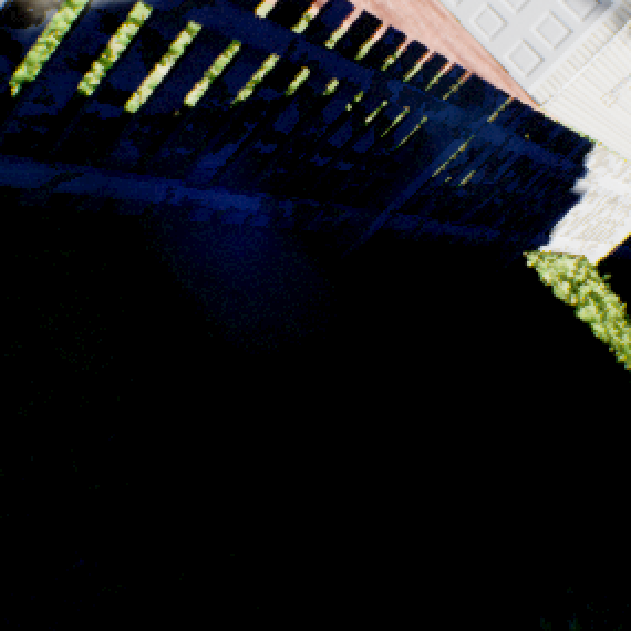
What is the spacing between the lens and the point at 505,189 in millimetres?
5066

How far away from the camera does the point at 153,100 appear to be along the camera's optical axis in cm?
245

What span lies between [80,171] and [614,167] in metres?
4.72

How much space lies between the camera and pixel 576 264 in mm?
8069

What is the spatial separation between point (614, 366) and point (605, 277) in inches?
90.7

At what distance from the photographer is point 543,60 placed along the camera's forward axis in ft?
53.4

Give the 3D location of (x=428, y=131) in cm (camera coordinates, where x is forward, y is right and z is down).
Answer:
(370, 62, -99)

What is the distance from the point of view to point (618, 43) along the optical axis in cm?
1527

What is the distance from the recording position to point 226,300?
309 centimetres

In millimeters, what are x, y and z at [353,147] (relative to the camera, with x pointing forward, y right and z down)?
(3432, 191, -837)

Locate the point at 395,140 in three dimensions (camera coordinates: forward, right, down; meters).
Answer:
(3.59, 0.42, -0.91)

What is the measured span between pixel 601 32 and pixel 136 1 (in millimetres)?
16203

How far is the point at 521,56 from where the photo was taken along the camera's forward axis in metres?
16.6

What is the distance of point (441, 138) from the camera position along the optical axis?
379 centimetres

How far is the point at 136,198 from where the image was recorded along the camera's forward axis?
2.82m
